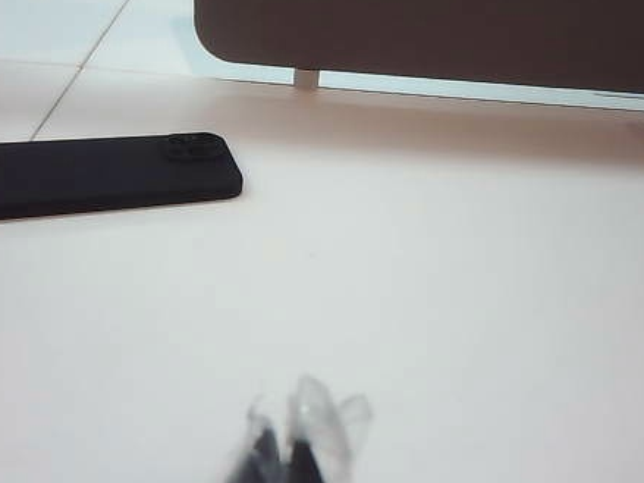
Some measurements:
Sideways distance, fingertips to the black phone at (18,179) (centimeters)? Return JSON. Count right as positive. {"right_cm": -19}
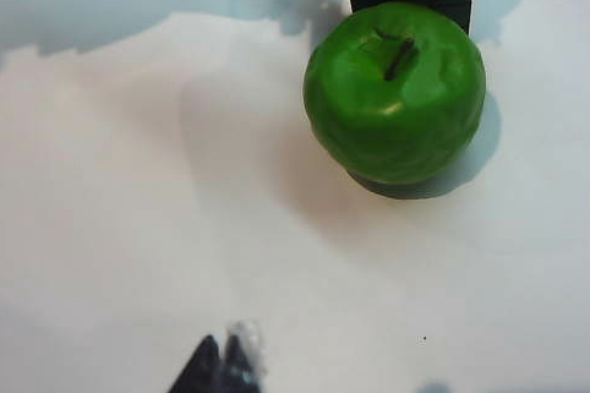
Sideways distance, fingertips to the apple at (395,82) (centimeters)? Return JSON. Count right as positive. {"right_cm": 5}
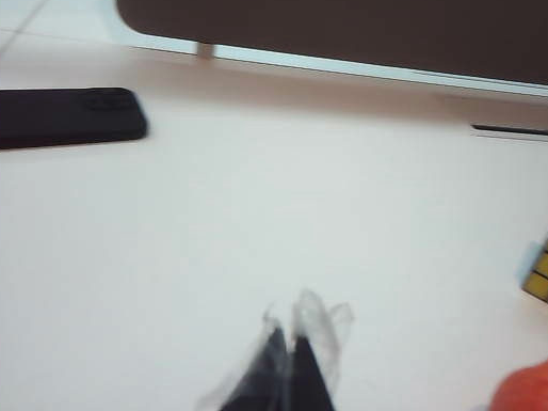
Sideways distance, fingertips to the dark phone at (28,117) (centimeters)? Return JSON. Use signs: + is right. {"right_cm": -23}
